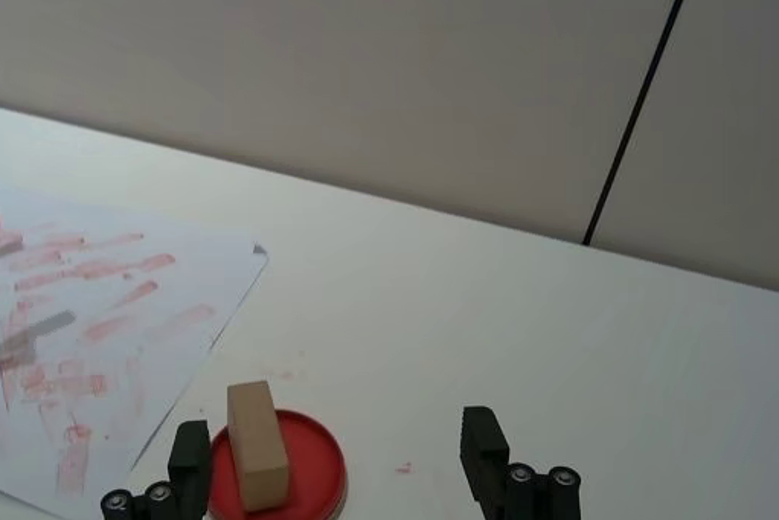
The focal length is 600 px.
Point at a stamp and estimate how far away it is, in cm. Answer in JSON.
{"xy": [255, 442], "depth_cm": 23.9}
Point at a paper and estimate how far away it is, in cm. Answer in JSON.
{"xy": [19, 324], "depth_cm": 34.2}
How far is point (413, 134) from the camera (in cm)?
43.1
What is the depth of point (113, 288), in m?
0.368
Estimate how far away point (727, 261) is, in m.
0.406
